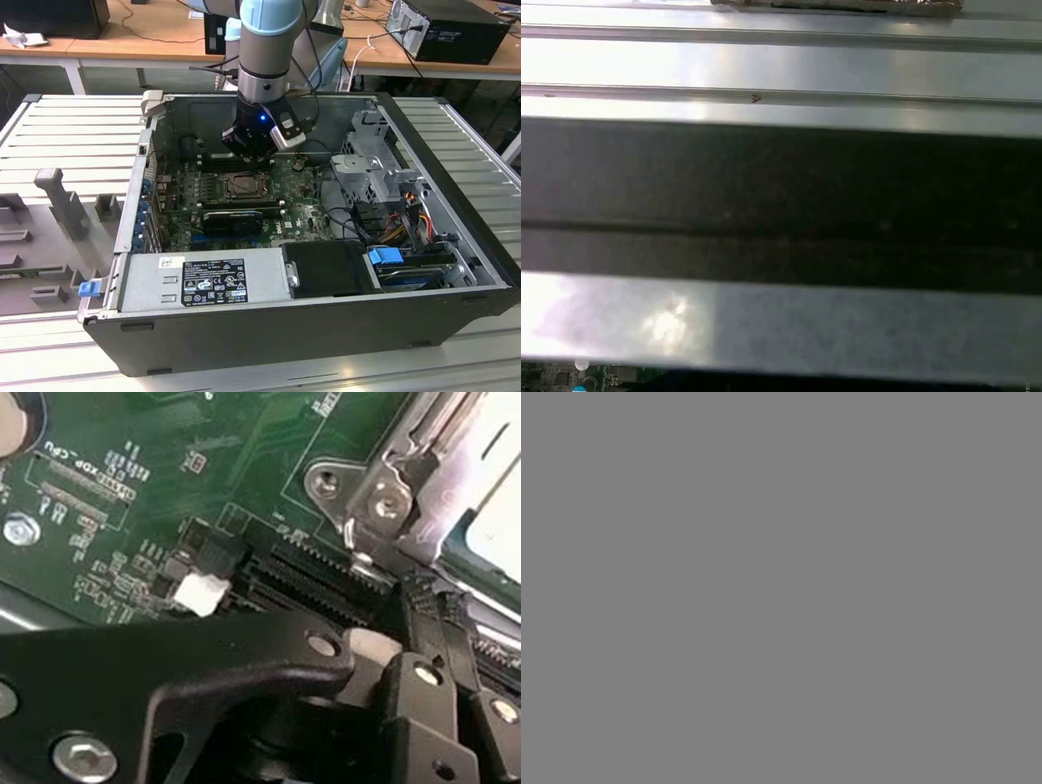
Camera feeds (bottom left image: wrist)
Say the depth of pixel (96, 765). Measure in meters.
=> About 0.072 meters
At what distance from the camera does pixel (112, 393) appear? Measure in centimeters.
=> About 15.0 centimeters
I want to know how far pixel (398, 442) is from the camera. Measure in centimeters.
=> About 13.9 centimeters
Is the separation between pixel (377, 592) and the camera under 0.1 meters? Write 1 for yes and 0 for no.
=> 0
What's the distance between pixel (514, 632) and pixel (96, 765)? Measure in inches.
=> About 4.5 inches
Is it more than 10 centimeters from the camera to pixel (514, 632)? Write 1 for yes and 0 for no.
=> 1
